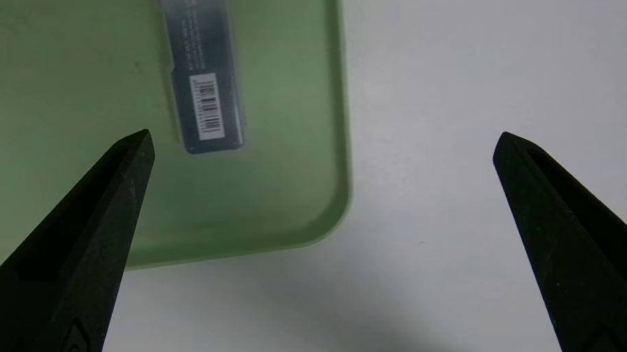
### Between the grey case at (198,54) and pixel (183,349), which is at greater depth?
Pixel (183,349)

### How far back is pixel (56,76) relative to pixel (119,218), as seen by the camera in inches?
5.2 inches

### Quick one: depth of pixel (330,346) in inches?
12.6 inches

